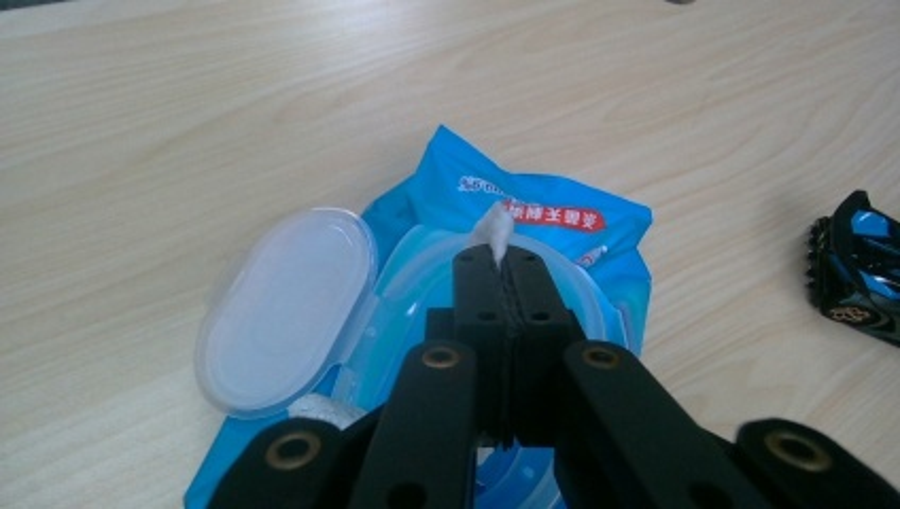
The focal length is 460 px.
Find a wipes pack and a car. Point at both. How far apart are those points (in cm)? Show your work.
Wipes pack: pixel (580, 225), depth ≈ 19.4 cm
Car: pixel (854, 238), depth ≈ 25.3 cm
Offset in the image plane ≈ 16.9 cm
Depth offset = 25.3 - 19.4 = 5.9 cm
Distance = √(offset in the image plane² + depth offset²) = √(16.9² + 5.9²) = 17.9 cm
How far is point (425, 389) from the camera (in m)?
0.065
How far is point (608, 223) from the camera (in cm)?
19.8
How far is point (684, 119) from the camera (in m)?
0.304
